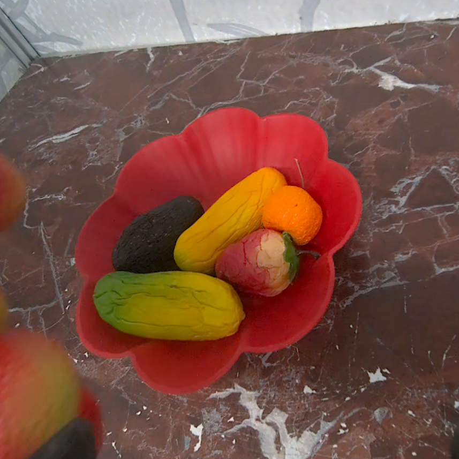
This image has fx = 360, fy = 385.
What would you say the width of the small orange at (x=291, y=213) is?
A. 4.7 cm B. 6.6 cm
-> A
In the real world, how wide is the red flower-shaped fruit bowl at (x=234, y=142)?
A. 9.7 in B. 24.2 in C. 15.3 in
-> A
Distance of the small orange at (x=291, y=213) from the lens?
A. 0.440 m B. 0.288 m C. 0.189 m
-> B
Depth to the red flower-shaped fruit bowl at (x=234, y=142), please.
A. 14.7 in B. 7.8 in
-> A
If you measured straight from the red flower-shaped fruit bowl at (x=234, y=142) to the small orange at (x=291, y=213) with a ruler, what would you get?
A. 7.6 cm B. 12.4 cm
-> B
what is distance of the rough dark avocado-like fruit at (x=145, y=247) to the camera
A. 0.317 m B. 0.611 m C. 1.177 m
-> A
